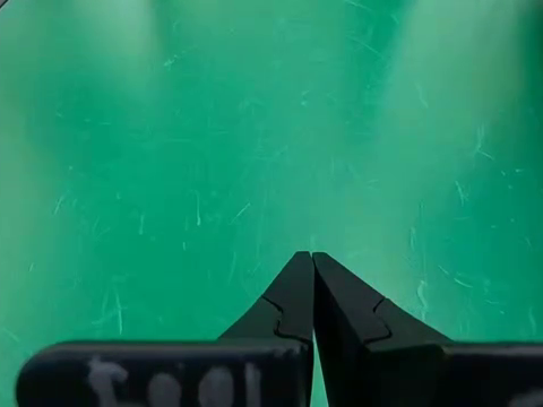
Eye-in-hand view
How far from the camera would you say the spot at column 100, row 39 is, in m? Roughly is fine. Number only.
0.33
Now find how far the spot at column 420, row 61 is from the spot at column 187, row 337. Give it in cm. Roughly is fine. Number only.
29
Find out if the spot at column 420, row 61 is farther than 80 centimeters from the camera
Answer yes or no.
No.
